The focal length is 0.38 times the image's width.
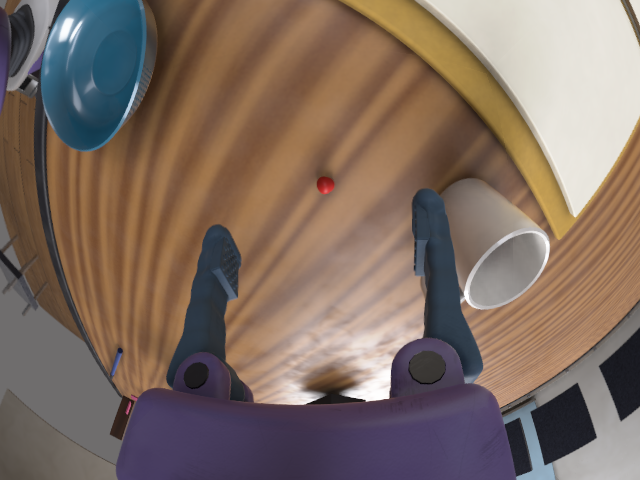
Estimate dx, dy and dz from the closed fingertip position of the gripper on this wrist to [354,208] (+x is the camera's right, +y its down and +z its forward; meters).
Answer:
(0.029, -0.019, 0.071)

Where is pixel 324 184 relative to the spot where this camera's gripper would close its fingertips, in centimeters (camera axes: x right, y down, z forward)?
(0.4, -3.4, 4.6)

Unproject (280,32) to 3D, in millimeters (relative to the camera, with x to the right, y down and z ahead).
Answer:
(-27, -143, 126)

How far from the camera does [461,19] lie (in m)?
0.09

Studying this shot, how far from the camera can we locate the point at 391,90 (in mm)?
149

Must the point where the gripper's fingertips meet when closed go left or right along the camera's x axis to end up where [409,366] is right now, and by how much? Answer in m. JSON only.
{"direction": "right", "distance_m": 0.022}

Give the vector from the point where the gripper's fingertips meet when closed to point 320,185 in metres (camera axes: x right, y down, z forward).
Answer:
(0.001, -0.034, 0.047)

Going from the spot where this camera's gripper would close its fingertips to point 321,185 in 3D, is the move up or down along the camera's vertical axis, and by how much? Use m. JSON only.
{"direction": "up", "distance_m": 0.034}

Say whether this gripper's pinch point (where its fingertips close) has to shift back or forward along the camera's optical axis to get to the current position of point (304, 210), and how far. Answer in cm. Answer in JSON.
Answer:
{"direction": "forward", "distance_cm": 7.3}

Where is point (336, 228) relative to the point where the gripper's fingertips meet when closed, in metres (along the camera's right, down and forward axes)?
(0.015, -0.003, 0.083)

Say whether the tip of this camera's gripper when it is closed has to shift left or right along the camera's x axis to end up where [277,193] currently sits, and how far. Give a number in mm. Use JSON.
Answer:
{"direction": "left", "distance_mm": 35}

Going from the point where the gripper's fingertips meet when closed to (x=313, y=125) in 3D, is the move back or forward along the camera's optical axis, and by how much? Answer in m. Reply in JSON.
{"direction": "forward", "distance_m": 0.031}

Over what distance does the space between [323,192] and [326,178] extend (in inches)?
0.43

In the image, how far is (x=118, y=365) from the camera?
544 mm

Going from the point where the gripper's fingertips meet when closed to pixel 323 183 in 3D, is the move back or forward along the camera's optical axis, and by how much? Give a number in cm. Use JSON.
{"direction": "forward", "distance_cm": 4.6}

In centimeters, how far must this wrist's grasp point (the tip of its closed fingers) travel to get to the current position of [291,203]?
7.7

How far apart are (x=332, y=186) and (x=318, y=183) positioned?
0.036ft

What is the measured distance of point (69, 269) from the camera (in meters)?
0.28

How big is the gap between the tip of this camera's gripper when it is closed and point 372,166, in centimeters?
8.1

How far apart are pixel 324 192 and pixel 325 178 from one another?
0.01 metres
